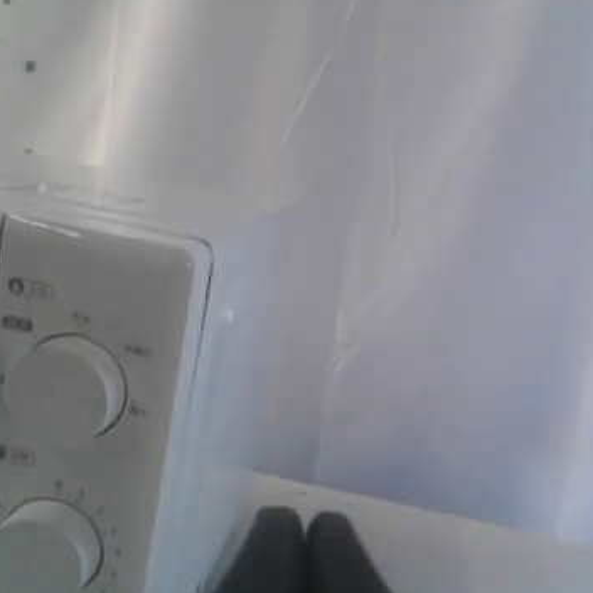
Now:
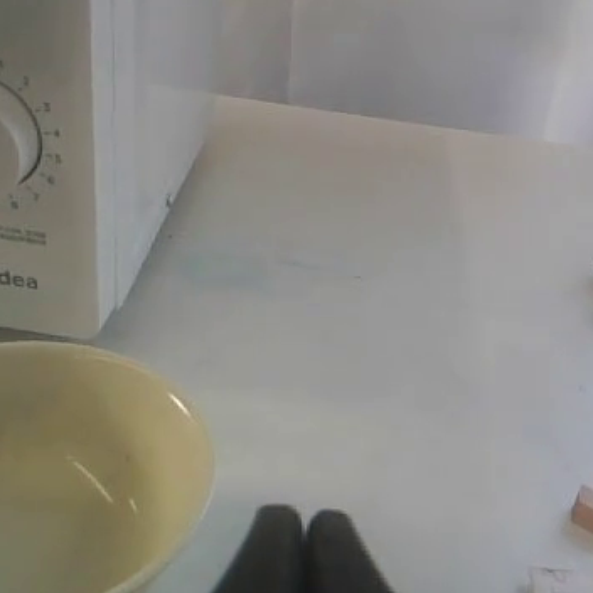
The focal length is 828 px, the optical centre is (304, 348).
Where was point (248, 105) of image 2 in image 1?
[279, 483]
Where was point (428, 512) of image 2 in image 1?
out of view
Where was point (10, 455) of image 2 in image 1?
out of view
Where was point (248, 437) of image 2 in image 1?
out of view
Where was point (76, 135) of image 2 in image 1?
[134, 554]
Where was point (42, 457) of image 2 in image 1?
out of view
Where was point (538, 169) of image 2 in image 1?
[551, 567]
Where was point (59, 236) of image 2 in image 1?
out of view
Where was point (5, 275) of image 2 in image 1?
out of view
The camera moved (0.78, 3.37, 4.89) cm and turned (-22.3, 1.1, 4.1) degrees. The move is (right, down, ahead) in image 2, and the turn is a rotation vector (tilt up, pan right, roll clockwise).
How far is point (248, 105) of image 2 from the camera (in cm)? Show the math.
Same point in image 1: (279, 483)
Lens distortion: small
With the camera's turn undone = (279, 483) rotated by (22.3, -1.1, -4.1) degrees = (261, 159)
Disparity in y = 159 - 105 = 54 px
Pixels from centre = 159 - 348 = -189 px
Depth = (focal length × move down - pixels from centre × move ahead) / disparity = (828 × 3.37 - (-189) × 4.89) / 54 = (2790.36 - (-924.21)) / 54 = 3714.57 / 54 = 68.8 cm
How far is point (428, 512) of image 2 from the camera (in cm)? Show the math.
Same point in image 1: out of view, so can't triangulate
Depth by eye ≈ 34.5 cm
